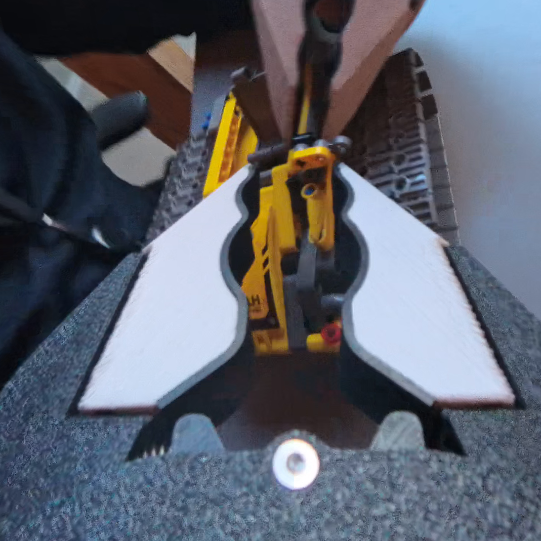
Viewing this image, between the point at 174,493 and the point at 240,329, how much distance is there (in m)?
0.03

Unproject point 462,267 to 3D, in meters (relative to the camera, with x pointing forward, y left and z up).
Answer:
(0.088, -0.044, 0.001)

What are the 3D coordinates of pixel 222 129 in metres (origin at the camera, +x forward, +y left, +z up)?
(0.212, 0.026, 0.079)

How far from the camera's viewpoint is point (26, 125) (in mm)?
315

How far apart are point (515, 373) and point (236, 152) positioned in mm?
179

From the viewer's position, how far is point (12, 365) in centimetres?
28.9

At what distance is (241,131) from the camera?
8.58 inches

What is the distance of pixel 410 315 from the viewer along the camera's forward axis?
0.08 metres

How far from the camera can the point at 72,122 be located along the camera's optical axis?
0.34 metres

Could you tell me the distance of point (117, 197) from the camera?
1.175 ft

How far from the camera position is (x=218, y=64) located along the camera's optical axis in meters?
0.34

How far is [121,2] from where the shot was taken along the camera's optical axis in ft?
1.06

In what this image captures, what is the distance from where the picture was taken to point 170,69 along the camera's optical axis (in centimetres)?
97.6

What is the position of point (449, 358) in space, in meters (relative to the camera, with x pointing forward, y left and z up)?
(0.071, -0.032, -0.015)
